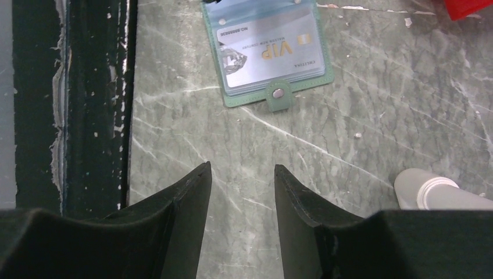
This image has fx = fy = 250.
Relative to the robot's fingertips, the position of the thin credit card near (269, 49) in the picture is higher.
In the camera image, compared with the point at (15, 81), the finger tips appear lower.
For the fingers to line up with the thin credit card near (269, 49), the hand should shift 2 centimeters right.
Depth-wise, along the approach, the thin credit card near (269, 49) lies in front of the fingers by 12 centimeters.
